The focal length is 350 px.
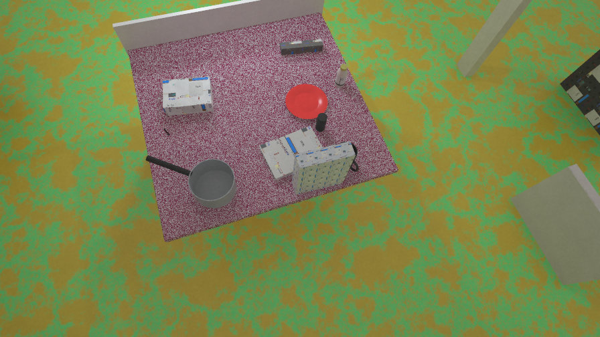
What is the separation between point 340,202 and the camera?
6.833ft

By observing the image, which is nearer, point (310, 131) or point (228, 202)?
point (228, 202)

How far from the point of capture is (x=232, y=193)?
1339mm

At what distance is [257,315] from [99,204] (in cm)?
107.5

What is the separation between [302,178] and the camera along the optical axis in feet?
4.173

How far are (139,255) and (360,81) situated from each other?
1.769m

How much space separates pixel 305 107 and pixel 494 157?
143.4cm

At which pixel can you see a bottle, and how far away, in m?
(341, 76), 1.575 m

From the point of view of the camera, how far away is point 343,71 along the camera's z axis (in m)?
1.558

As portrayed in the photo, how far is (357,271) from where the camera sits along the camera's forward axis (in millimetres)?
1925

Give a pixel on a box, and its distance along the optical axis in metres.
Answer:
(187, 95), 1.502 metres

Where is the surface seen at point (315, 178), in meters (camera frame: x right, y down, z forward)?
(0.056, 0.038, 1.309)

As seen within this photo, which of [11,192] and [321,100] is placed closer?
[321,100]

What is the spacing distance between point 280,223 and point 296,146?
673 millimetres

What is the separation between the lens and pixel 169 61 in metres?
1.644

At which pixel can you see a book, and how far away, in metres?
(286,149), 1.470 metres

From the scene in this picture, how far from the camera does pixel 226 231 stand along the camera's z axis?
6.451ft

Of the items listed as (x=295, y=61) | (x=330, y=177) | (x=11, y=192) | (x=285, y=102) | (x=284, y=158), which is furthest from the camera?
(x=11, y=192)

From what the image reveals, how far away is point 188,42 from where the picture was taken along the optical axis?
66.89 inches

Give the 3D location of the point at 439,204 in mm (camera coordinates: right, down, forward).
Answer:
(839, 219, 2120)
